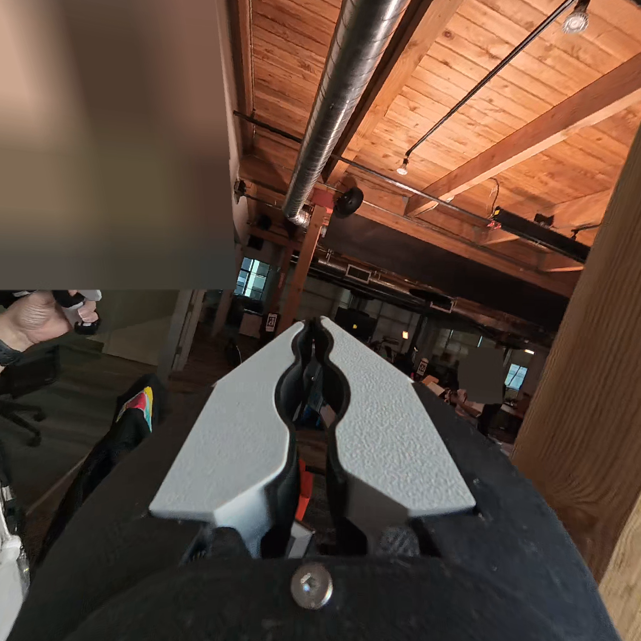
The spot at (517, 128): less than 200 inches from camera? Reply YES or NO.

YES

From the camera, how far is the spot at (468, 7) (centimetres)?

about 225.5 centimetres

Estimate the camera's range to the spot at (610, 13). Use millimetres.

about 2037 millimetres

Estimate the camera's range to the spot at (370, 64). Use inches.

about 69.3 inches

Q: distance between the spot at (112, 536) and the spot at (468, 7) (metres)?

about 3.060 metres

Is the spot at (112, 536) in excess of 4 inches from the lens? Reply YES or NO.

NO

